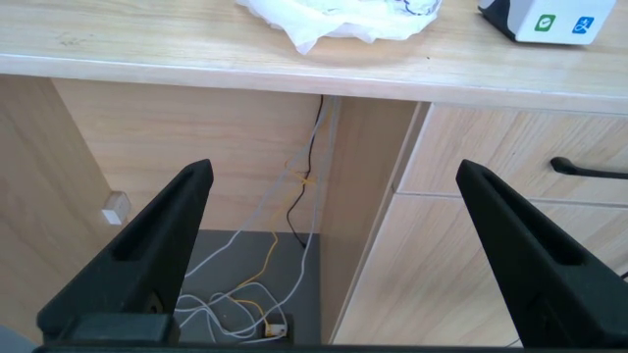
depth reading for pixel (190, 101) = 83.8cm
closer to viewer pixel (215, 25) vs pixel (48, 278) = pixel (215, 25)
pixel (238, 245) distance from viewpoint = 119.1cm
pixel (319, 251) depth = 119.6cm
